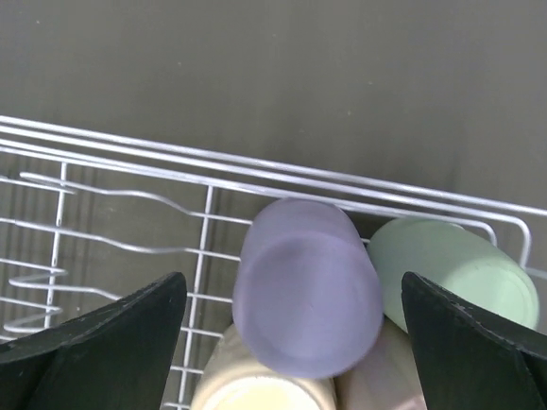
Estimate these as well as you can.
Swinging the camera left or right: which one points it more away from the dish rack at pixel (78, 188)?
Right
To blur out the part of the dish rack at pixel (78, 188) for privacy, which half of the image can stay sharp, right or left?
Right
